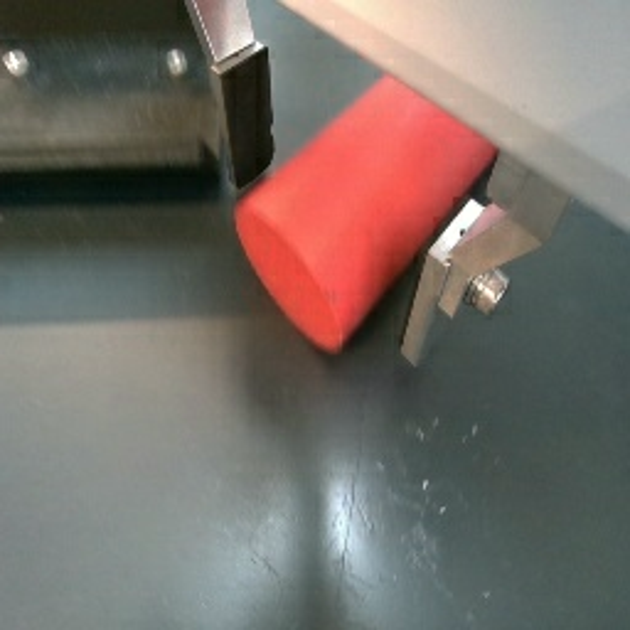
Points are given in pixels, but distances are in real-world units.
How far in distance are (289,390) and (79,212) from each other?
4.29 inches

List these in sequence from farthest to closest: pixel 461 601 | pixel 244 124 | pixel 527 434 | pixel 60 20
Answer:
pixel 60 20, pixel 244 124, pixel 527 434, pixel 461 601

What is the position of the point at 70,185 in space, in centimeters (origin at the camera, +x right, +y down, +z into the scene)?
(-10.6, -4.3, 16.9)

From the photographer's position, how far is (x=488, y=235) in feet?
0.326

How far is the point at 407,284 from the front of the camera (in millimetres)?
156

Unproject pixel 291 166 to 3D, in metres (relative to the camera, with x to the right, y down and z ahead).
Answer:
(-0.006, -0.039, 0.135)

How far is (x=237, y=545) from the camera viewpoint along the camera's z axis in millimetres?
118

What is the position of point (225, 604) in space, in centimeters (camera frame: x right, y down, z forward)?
(-2.4, 6.4, 11.2)

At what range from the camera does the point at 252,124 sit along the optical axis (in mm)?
164

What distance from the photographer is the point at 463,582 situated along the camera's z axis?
0.116 meters

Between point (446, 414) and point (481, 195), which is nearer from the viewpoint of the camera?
point (446, 414)

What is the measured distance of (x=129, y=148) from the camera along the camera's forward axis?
0.170 meters

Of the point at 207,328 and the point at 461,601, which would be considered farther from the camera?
the point at 207,328

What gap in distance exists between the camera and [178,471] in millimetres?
125

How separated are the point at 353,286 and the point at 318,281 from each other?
0.040 ft

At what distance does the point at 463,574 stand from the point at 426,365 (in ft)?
0.174

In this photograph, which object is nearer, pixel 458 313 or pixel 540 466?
pixel 540 466

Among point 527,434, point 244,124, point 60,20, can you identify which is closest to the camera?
point 527,434

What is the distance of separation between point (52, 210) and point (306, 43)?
14.6 centimetres

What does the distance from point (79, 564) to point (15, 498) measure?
28 millimetres

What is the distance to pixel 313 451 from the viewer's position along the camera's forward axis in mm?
130

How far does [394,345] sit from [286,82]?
124 millimetres

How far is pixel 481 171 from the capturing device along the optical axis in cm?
16.5
